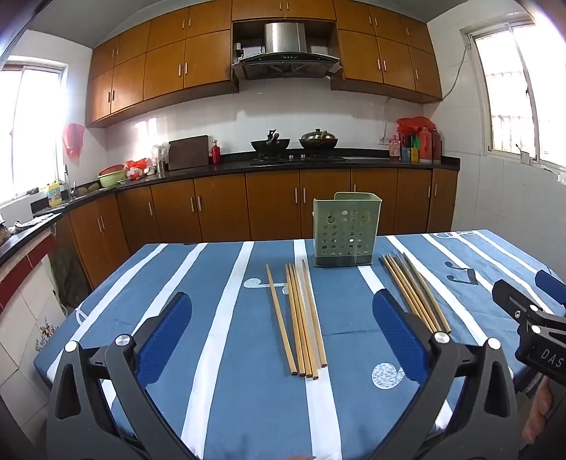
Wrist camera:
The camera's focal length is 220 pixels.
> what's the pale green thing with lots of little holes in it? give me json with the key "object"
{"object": "basket"}
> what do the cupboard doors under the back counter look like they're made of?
they look like they're made of brown wood.
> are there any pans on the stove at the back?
yes, there are
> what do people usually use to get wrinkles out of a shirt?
a clothes iron
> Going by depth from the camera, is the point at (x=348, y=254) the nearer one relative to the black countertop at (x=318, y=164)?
yes
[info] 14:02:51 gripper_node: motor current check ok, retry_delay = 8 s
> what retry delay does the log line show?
8 s
